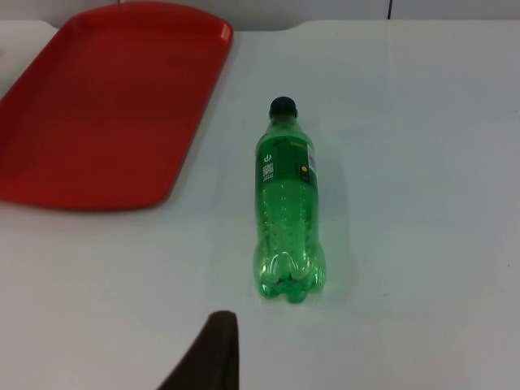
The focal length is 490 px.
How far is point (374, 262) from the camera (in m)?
0.457
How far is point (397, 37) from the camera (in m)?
0.685
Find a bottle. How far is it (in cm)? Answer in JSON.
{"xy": [289, 259], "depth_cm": 41.7}
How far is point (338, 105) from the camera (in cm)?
60.3
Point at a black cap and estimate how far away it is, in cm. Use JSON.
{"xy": [282, 106], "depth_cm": 54.6}
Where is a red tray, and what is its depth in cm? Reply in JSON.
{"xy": [100, 118], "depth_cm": 61.4}
